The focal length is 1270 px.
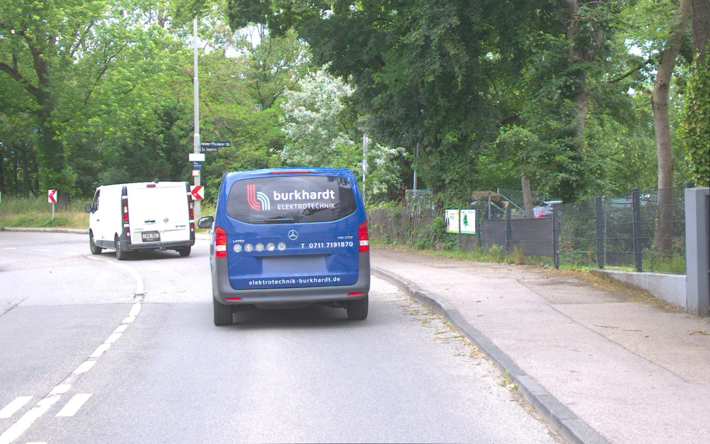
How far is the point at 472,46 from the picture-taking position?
24858mm

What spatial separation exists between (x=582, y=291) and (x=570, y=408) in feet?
28.4

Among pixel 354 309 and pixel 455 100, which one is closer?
pixel 354 309

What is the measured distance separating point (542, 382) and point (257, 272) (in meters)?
4.99

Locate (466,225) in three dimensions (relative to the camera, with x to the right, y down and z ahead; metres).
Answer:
(2.47, 0.17, 27.36)

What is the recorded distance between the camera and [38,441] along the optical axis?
801 cm

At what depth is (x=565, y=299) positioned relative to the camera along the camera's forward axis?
16.2 m

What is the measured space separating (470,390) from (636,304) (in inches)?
237

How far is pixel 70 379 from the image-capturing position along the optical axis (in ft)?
35.9

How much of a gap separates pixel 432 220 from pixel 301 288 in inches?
599

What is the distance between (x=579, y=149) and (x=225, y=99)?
109 feet

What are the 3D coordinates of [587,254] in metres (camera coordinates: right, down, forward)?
(4.40, 0.69, 23.77)

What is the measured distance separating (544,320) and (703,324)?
1.69 m

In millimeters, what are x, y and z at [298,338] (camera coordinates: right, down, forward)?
(-593, 1309, 13790)

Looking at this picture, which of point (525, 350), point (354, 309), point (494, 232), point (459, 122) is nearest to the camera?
point (525, 350)

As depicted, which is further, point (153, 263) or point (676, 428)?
point (153, 263)

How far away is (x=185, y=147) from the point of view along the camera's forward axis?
54961mm

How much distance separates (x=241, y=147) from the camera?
5404 cm

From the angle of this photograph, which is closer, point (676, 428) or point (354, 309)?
point (676, 428)

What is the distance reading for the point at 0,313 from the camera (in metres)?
18.2

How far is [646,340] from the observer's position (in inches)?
478

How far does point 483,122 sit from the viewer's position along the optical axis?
27726 mm

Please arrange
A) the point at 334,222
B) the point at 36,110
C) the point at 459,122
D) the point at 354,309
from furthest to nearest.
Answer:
the point at 36,110 → the point at 459,122 → the point at 354,309 → the point at 334,222
